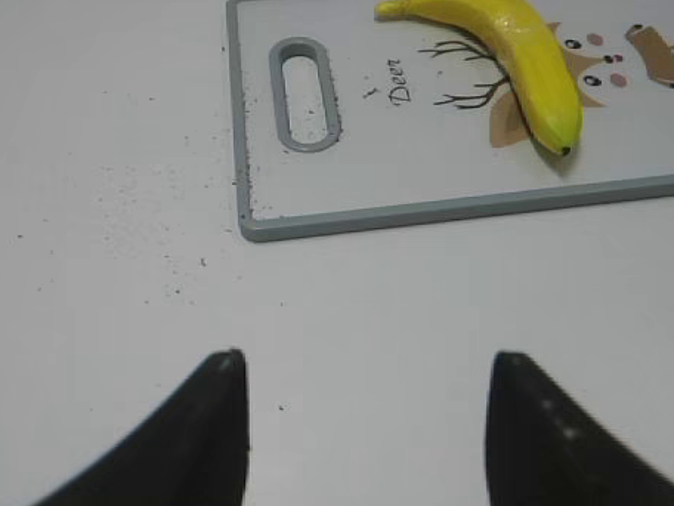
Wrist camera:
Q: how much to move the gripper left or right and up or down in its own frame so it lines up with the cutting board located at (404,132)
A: It's 2.7cm right and 3.9cm down in the gripper's frame.
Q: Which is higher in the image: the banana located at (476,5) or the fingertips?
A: In the image, the banana located at (476,5) appears higher than the fingertips.
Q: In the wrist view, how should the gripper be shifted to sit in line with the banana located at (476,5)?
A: Move 7.7cm right and 3.3cm up.
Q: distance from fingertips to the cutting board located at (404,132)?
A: Estimated at 34.7cm.
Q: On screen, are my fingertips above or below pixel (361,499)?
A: The fingertips appear above pixel (361,499) in the photo.
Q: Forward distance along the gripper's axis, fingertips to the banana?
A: Around 40.3cm forward.
